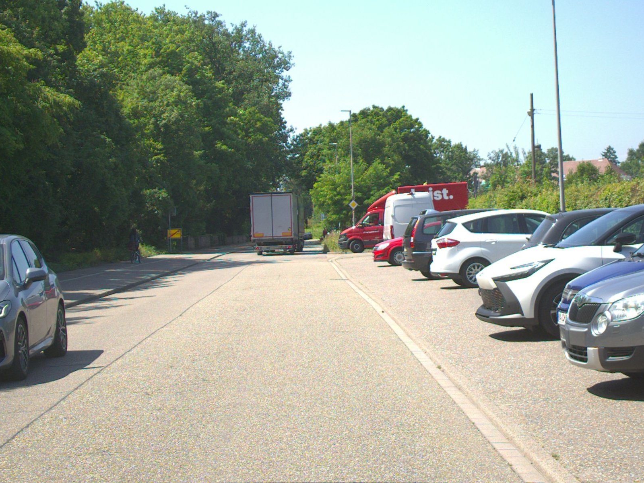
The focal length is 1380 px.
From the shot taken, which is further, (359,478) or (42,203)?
(42,203)

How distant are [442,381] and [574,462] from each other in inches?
187

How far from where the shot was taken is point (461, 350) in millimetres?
16327

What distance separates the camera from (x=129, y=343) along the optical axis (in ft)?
60.0

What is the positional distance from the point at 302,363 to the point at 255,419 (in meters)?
4.22

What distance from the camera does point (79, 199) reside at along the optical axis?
6195cm

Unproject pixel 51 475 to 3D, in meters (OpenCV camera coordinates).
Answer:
(-1.67, 1.44, 8.54)

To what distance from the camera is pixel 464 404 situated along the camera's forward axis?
1191cm

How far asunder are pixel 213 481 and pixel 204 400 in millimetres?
3832

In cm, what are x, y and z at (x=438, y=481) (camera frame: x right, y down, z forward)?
(71, 145, 840)

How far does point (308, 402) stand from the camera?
12.0 m

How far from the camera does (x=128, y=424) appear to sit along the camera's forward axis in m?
10.7

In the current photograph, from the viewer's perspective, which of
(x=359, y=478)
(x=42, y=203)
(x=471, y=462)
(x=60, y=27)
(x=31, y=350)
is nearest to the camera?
(x=359, y=478)

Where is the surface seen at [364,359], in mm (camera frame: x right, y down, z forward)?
(489, 1332, 15706)

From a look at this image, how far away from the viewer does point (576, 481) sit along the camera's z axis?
27.3 feet

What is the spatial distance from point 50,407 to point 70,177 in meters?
50.9

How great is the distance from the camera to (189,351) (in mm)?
16656

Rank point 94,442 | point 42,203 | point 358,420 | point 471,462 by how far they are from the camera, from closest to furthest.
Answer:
point 471,462, point 94,442, point 358,420, point 42,203

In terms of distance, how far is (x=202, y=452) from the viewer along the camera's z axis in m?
9.27

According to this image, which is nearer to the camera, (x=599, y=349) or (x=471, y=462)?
(x=471, y=462)

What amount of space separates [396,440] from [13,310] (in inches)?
214

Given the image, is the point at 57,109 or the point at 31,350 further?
the point at 57,109

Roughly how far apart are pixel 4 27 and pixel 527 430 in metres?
38.2
